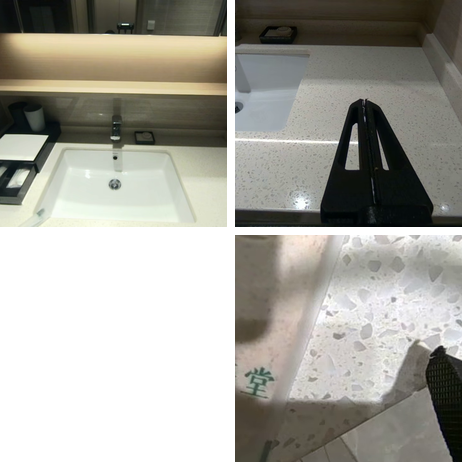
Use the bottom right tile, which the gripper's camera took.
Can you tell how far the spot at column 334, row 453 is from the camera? 44.6 inches.
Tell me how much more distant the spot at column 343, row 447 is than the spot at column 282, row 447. 39.0 inches.
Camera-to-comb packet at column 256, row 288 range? 4.9 inches.
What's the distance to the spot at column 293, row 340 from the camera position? 5.2 inches.
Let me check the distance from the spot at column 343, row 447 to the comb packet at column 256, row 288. 41.0 inches.
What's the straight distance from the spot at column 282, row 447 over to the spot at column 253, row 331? 1.6 inches.
